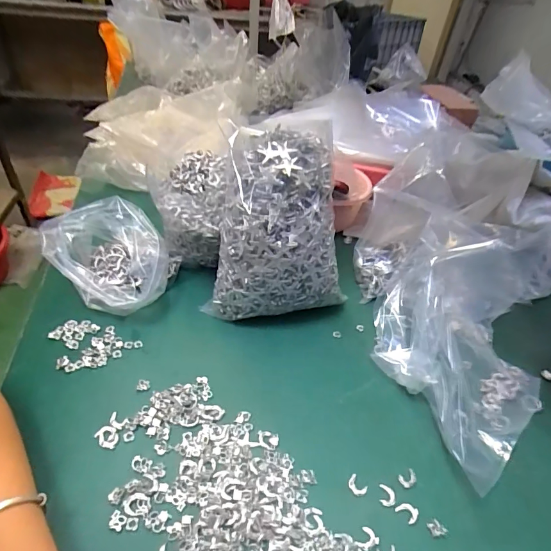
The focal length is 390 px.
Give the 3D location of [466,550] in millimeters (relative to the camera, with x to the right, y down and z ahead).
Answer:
(167, 240, 342)

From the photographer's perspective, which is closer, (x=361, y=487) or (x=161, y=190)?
(x=361, y=487)

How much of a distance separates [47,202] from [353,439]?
2041 mm

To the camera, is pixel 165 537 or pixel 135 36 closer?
pixel 165 537

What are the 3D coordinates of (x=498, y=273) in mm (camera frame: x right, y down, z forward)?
(328, -2, 578)

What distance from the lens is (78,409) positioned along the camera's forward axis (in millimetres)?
403

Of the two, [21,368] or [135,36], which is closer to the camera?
[21,368]

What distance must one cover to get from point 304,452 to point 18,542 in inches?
9.47

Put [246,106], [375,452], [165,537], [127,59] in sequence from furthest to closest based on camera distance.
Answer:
[127,59], [246,106], [375,452], [165,537]

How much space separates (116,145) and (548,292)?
0.779m

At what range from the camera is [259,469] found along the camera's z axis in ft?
1.222

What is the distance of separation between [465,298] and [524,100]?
40.2 cm

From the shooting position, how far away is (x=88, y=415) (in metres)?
0.399

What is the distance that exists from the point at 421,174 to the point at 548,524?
39.2 cm

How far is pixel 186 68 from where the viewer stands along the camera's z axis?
110.0 centimetres

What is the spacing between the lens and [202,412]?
1.355 feet

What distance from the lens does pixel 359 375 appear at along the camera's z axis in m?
0.478

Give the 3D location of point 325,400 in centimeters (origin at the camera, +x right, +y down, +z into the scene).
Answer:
(5.8, 14.3, 44.9)

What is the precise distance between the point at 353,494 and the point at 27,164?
2.357 metres

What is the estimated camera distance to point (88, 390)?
1.379ft

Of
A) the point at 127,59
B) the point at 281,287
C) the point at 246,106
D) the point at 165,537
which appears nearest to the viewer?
the point at 165,537

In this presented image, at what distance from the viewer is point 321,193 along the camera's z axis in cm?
44.5

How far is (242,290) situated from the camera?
1.550 feet
